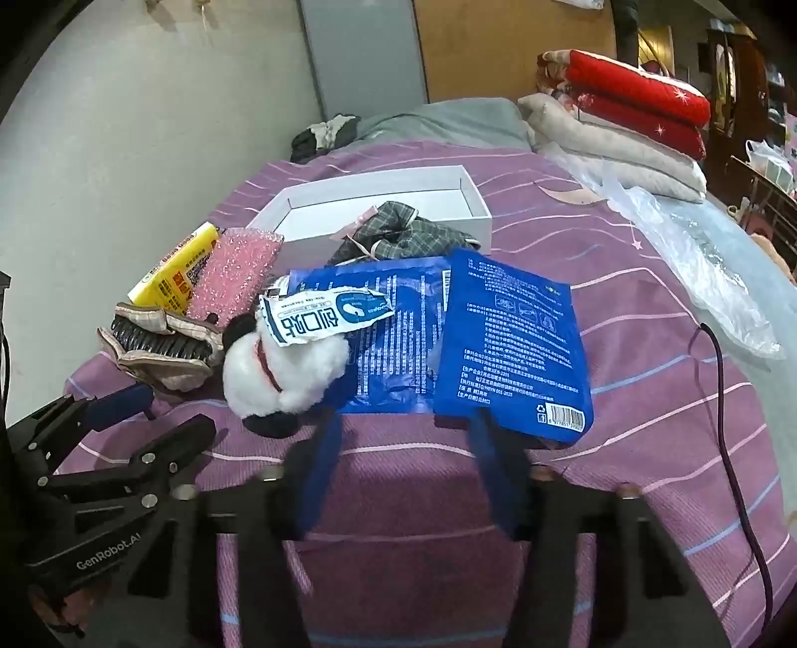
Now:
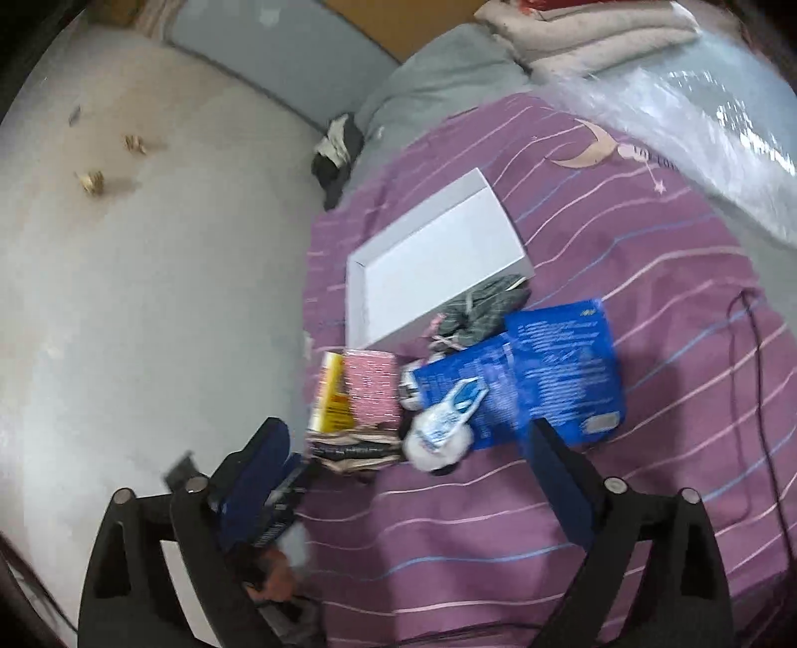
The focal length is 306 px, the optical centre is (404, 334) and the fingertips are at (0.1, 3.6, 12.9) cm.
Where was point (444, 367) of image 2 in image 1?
[343, 275]
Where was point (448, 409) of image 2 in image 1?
[327, 299]
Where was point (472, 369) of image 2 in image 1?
[384, 286]
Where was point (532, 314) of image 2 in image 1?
[486, 259]
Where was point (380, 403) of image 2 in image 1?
[229, 290]
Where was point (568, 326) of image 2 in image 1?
[529, 287]
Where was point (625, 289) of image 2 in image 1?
[602, 283]
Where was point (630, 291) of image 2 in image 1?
[608, 286]
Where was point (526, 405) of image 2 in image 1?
[460, 345]
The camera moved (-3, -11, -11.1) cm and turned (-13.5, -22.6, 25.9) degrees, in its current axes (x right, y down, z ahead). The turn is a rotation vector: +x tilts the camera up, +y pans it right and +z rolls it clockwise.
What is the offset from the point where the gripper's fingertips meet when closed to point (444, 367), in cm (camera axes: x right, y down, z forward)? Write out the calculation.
Match in image 1: (343, 275)
Lens distortion: small
Without the rotation = (343, 275) rotated by (13.5, 22.6, -25.9) degrees = (424, 206)
Parallax in y = 206 − 367 = -161 px
Pixels from centre = 206 − 334 = -128 px
Depth = (focal length × move down − pixels from centre × move ahead) ÷ parallax = (306 × (-11) − (-128) × (-11.1)) ÷ (-161) = (-3366 − 1420.8) ÷ (-161) = -4786.8 ÷ (-161) = 29.7 cm
Right of the camera = (x − centre x) × depth ÷ focal length = (444 − 404) × 29.7 ÷ 306 = 3.9 cm
Down from the camera = (y − centre y) × depth ÷ focal length = (367 − 334) × 29.7 ÷ 306 = 3.2 cm
Offset = (right, down, depth) − fingertips = (3.9, 3.2, 29.7) − (0.1, 3.6, 12.9) = (3.8, -0.4, 16.8) cm
Is that point where the fingertips would close? no
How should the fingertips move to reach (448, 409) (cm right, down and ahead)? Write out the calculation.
Match in image 1: (327, 299)
Lens distortion: small
Without the rotation = (327, 299) rotated by (13.5, 22.6, -25.9) degrees = (421, 238)
Parallax in y = 238 − 409 = -171 px
Pixels from centre = 238 − 334 = -96 px
Depth = (focal length × move down − pixels from centre × move ahead) ÷ parallax = (306 × (-11) − (-96) × (-11.1)) ÷ (-171) = (-3366 − 1065.6) ÷ (-171) = -4431.6 ÷ (-171) = 25.9 cm
Right of the camera = (x − centre x) × depth ÷ focal length = (448 − 404) × 25.9 ÷ 306 = 3.7 cm
Down from the camera = (y − centre y) × depth ÷ focal length = (409 − 334) × 25.9 ÷ 306 = 6.3 cm
Offset = (right, down, depth) − fingertips = (3.7, 6.3, 25.9) − (0.1, 3.6, 12.9) = (3.6, 2.7, 13.0) cm
Is that point where the fingertips would close? no
